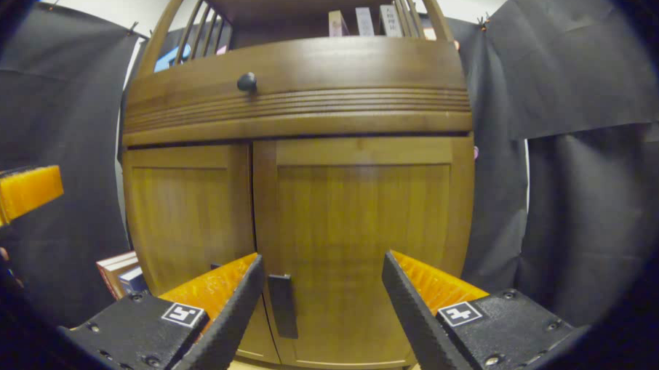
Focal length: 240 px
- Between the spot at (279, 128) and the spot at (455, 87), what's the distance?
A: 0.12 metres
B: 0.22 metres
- B: 0.22 metres
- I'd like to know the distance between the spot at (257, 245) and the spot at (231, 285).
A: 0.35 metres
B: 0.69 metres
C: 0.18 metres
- C: 0.18 metres
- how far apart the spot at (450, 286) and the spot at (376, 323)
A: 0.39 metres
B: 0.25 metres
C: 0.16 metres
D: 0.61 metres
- B: 0.25 metres
